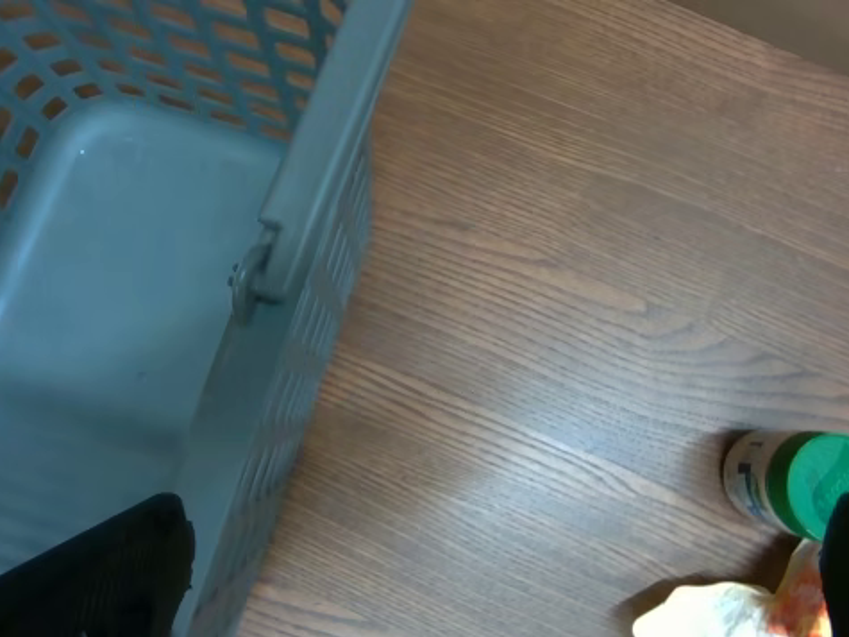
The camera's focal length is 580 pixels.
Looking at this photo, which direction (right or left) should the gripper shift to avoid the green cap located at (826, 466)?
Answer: left
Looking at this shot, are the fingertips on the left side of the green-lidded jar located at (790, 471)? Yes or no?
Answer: Yes.
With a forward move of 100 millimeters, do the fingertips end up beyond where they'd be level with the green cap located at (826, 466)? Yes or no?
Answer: No.
